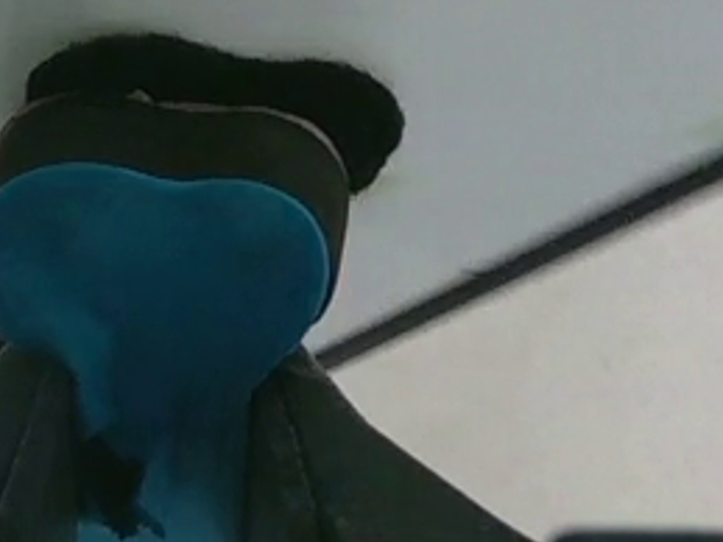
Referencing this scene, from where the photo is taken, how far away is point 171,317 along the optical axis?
114 mm

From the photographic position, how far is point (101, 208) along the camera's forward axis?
0.109 m

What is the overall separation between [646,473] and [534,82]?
0.551 feet

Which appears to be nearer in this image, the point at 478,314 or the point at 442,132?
the point at 442,132

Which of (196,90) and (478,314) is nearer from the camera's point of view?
(196,90)

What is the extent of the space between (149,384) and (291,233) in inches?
0.84

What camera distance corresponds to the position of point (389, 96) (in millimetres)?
126

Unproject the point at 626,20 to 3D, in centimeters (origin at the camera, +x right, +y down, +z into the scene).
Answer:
(2.4, -2.3, 11.7)

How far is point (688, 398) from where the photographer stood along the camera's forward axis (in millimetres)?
270

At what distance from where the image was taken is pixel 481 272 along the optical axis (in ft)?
0.562

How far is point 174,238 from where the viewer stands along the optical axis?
0.110m

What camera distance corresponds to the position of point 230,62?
119 mm

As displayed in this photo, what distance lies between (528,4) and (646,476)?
7.16 inches

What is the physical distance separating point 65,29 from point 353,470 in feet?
0.169

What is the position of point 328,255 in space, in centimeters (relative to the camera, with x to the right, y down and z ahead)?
(-0.3, -0.2, 11.3)

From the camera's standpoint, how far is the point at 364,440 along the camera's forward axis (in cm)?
10.5

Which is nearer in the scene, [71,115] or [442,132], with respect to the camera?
[71,115]
